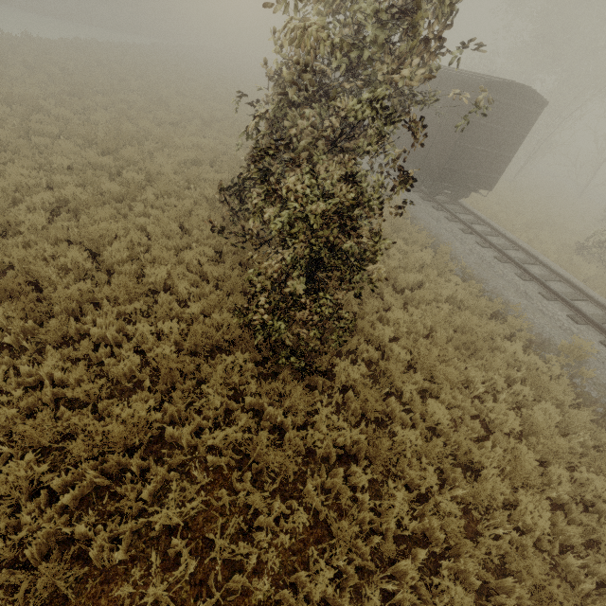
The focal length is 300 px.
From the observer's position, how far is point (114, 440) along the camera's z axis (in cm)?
384

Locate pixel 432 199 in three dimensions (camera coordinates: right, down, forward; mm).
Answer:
(6285, -5042, 14734)

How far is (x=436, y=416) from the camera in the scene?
5.54m

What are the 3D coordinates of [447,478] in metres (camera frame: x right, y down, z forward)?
(2.45, 2.98, 5.14)

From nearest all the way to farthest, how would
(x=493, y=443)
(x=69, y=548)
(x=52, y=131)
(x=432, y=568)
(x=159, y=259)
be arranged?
(x=69, y=548) → (x=432, y=568) → (x=493, y=443) → (x=159, y=259) → (x=52, y=131)

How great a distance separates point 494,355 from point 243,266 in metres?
6.87

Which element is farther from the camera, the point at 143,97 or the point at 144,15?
the point at 144,15

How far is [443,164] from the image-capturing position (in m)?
12.8

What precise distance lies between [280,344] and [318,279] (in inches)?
56.6

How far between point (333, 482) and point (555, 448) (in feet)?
13.9

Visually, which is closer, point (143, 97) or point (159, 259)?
point (159, 259)

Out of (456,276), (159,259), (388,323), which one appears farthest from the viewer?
(456,276)

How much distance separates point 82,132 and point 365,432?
46.2 feet

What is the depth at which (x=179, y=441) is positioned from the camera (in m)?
4.57

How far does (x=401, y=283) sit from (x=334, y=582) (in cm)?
718

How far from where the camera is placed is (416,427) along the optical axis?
19.0ft

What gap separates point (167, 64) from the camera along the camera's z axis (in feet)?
97.1

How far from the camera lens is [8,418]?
4184mm

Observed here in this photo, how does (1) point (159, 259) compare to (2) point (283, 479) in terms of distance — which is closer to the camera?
(2) point (283, 479)

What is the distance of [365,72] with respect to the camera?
521 centimetres

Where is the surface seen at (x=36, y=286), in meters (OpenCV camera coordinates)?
(-5.48, -0.34, 6.23)

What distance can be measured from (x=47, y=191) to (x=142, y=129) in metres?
7.76
